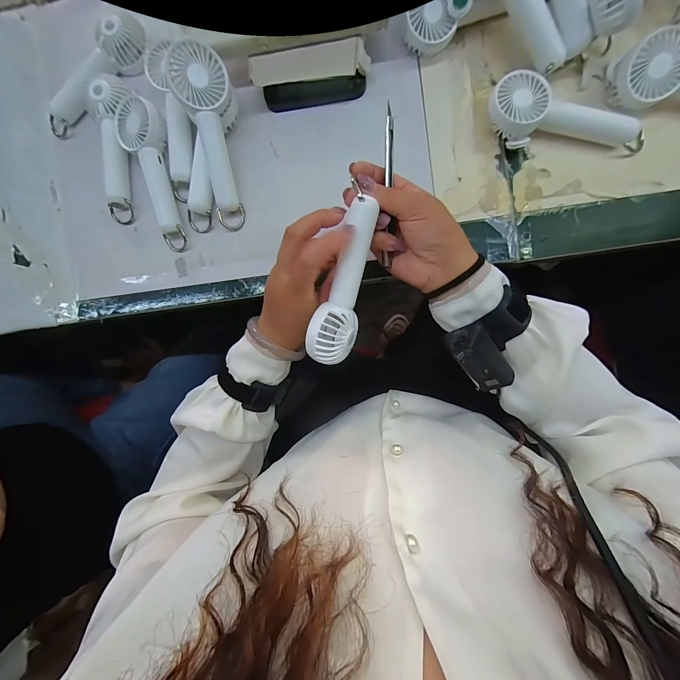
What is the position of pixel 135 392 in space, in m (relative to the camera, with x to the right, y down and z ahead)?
(-0.402, 0.102, 0.570)

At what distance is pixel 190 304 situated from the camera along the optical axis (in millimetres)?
355

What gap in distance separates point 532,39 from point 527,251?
204 millimetres

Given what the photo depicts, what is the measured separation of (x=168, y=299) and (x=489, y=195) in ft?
1.292

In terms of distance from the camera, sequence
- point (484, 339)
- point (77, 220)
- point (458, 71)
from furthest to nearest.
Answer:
point (77, 220)
point (458, 71)
point (484, 339)

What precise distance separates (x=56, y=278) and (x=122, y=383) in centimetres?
53.0

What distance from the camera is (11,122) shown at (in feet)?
1.225

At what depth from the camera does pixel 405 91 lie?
33.2cm

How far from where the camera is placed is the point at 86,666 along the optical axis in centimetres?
15.0

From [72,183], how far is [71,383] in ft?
1.630

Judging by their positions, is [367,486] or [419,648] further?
[367,486]

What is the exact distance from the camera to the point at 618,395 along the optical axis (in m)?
0.261

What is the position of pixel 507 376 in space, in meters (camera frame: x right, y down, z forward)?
(0.150, 0.032, 0.259)

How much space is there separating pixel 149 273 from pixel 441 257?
1.120 ft

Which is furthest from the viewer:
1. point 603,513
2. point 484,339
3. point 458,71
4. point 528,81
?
point 458,71

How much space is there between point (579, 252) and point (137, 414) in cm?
73.4

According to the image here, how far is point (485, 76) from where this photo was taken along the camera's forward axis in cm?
32.1

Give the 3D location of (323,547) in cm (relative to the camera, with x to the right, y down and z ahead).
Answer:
(-1.0, 12.4, 17.4)

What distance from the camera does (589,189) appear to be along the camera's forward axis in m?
0.313

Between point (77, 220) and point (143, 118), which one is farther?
point (77, 220)

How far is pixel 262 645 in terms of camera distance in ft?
0.387

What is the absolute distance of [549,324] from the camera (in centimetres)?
24.8

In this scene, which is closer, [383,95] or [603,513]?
[603,513]
